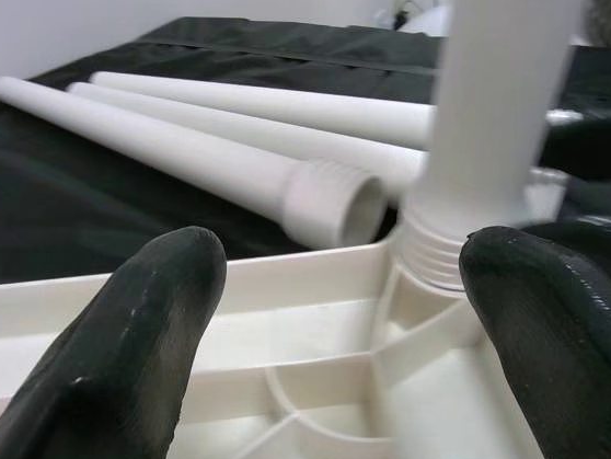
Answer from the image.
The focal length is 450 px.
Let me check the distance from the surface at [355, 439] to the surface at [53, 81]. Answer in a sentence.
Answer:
Measured in 3D, the distance from the surface at [355, 439] to the surface at [53, 81] is 48.7 centimeters.
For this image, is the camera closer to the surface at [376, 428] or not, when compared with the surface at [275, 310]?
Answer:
Yes.
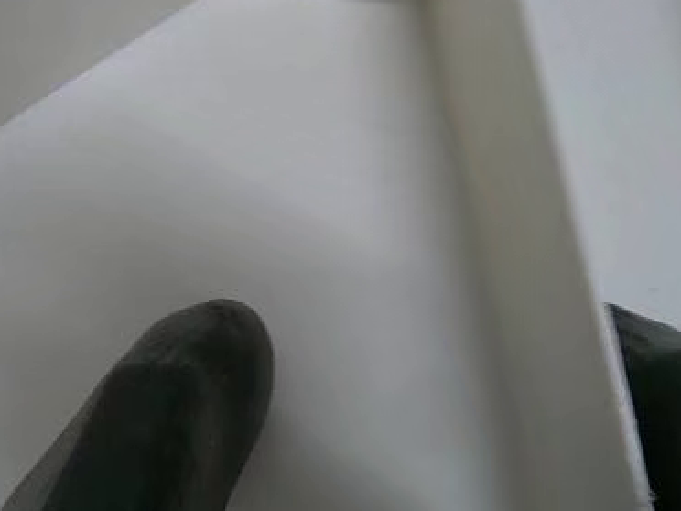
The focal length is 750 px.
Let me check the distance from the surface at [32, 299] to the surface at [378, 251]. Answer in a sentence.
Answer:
Measured in 3D, the distance from the surface at [32, 299] to the surface at [378, 251] is 5.5 centimeters.
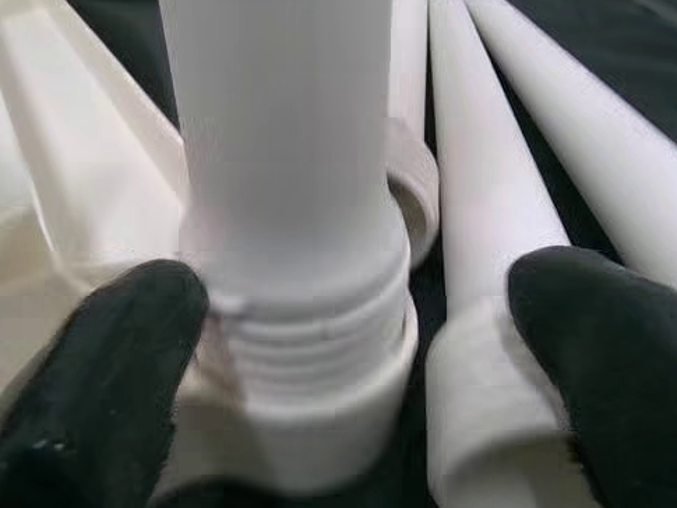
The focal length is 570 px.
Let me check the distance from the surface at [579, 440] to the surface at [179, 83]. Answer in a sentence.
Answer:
Measured in 3D, the distance from the surface at [579, 440] to the surface at [179, 83] is 7.4 centimeters.
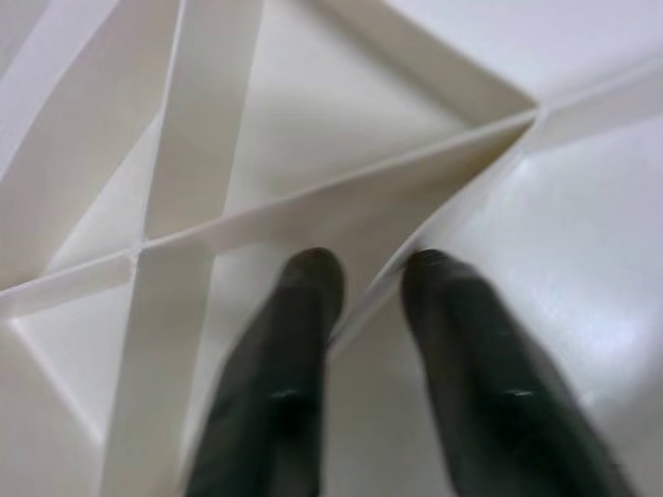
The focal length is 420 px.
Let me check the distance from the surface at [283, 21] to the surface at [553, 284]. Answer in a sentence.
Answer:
Measured in 3D, the distance from the surface at [283, 21] to the surface at [553, 284] is 11.9 centimeters.
